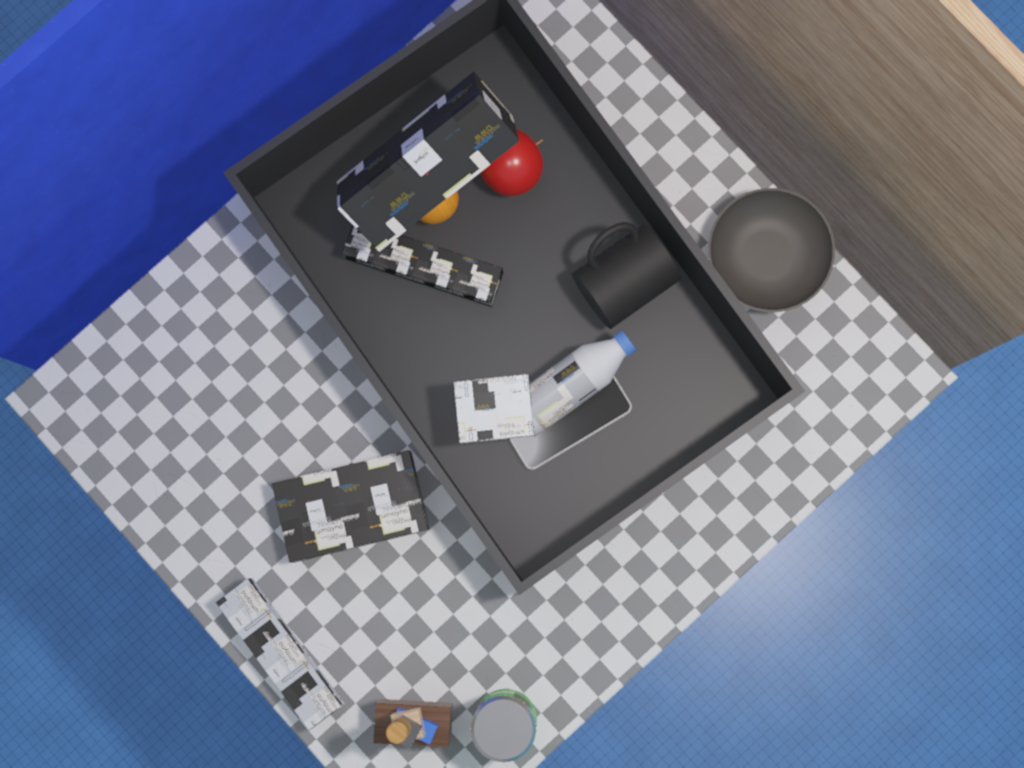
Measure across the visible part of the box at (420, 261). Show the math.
True size ≈ 19.3 cm
Edges: (347, 238), (498, 287)
Size in the image = √((498 - 347)² + (287 - 238)²) = 159 px
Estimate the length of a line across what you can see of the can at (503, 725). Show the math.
True size ≈ 7.3 cm
Edges: (471, 725), (536, 725)
Size in the image = 536 - 471 = 65 px
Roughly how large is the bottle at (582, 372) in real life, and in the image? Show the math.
True size ≈ 14.1 cm
Edges: (532, 409), (629, 339)
Size in the image = √((629 - 532)² + (409 - 339)²) = 120 px
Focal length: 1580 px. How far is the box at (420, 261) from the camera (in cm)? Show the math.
Distance from the camera = focal length × true size / size in the image = 1580 × 19.3 / 159 = 191.8 cm
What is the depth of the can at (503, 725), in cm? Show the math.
Distance from the camera = focal length × true size / size in the image = 1580 × 7.3 / 65 = 177.4 cm
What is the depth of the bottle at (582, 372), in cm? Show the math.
Distance from the camera = focal length × true size / size in the image = 1580 × 14.1 / 120 = 185.7 cm
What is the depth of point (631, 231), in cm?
186.3
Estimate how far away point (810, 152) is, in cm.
202.2
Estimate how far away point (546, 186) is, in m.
1.960
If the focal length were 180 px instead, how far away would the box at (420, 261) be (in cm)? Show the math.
Distance from the camera = focal length × true size / size in the image = 180 × 19.3 / 159 = 21.8 cm
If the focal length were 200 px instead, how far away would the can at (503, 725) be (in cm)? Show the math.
Distance from the camera = focal length × true size / size in the image = 200 × 7.3 / 65 = 22.5 cm
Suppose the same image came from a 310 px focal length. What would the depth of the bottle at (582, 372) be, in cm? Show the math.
Distance from the camera = focal length × true size / size in the image = 310 × 14.1 / 120 = 36.4 cm
